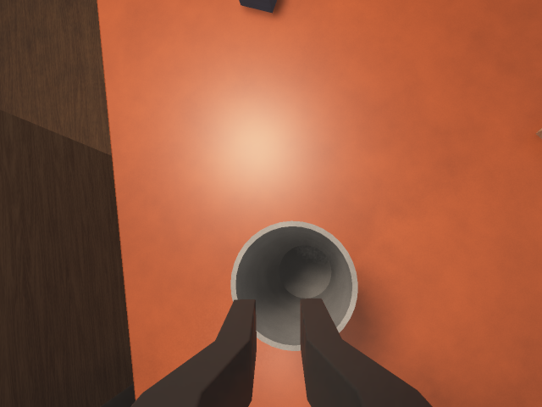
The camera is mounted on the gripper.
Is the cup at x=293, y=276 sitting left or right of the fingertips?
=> right
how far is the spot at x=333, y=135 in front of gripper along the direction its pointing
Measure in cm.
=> 22.4cm
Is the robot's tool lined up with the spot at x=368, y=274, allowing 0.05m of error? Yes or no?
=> no
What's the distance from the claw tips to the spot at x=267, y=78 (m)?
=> 0.274m
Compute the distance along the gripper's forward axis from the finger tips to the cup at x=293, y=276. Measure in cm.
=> 19.5cm
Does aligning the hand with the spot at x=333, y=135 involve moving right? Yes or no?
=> yes
